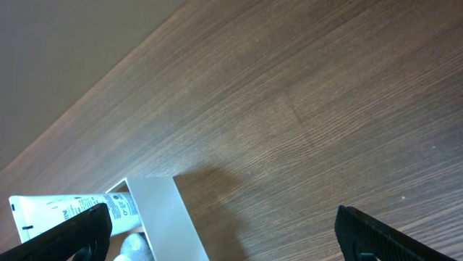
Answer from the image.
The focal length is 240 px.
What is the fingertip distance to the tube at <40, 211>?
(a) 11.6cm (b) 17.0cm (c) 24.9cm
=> c
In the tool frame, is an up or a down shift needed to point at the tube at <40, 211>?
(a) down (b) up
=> a
